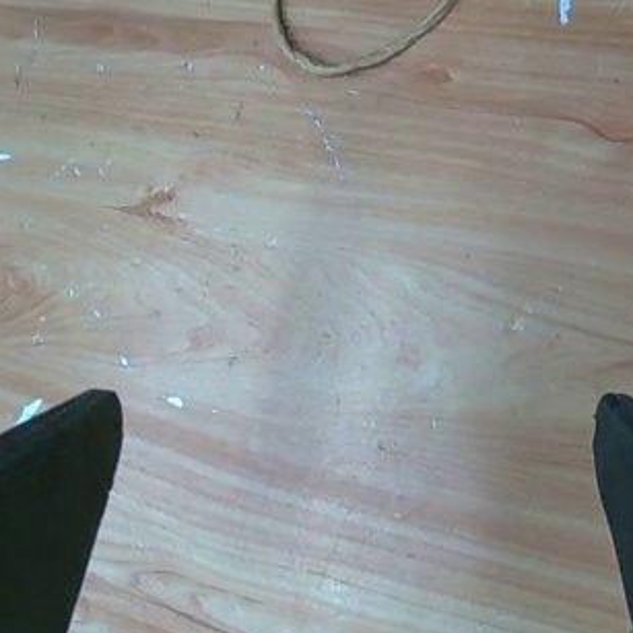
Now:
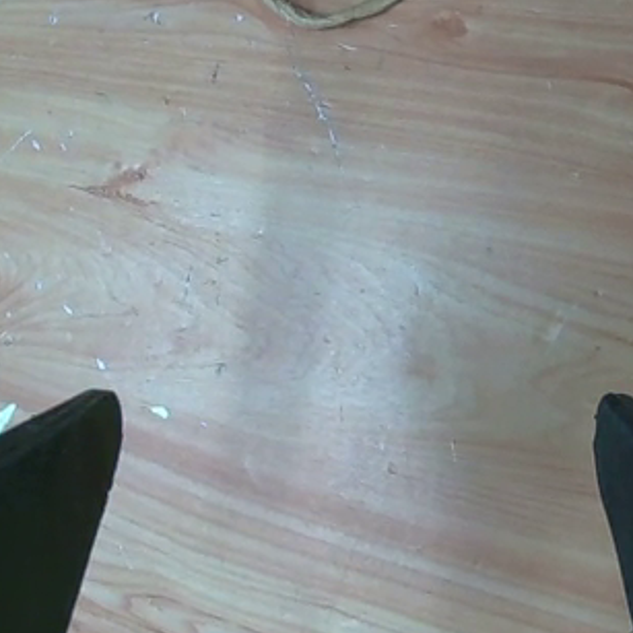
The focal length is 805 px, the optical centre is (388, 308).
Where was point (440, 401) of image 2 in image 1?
[424, 384]
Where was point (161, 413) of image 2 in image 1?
[177, 403]
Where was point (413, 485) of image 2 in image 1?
[399, 459]
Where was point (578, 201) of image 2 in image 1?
[541, 214]
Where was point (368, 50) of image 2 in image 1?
[369, 94]
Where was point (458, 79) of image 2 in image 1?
[443, 117]
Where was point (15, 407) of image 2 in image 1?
[41, 401]
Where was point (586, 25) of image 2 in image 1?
[547, 75]
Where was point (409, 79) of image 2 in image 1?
[403, 117]
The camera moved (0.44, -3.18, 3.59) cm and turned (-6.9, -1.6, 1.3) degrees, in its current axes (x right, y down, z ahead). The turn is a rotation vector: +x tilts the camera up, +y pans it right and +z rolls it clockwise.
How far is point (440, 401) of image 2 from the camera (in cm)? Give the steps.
Match in image 1: (424, 384)
Lens distortion: small
Without the rotation = (424, 384) rotated by (6.9, 1.6, -1.3) degrees = (447, 286)
Parallax in y = 286 − 401 = -115 px
Pixels from centre = 286 − 308 = -22 px
Depth = (focal length × move down − pixels from centre × move ahead) / parallax = (805 × (-3.18) − (-22) × 3.59) / (-115) = (-2559.9 − (-78.98)) / (-115) = -2480.92 / (-115) = 21.6 cm
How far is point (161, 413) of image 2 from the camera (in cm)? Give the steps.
Match in image 1: (177, 403)
Lens distortion: small
Without the rotation = (177, 403) rotated by (6.9, 1.6, -1.3) degrees = (203, 310)
Parallax in y = 310 − 413 = -103 px
Pixels from centre = 310 − 308 = 2 px
Depth = (focal length × move down − pixels from centre × move ahead) / parallax = (805 × (-3.18) − 2 × 3.59) / (-103) = (-2559.9 − 7.18) / (-103) = -2567.08 / (-103) = 24.9 cm
